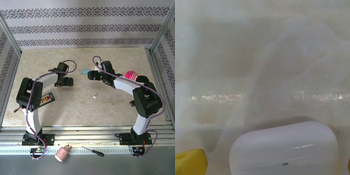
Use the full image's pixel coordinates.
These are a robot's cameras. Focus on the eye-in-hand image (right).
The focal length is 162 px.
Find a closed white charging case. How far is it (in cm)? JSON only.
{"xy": [285, 160], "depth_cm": 8.0}
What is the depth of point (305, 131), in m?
0.084
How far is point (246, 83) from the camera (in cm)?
9.5
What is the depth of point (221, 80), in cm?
9.3
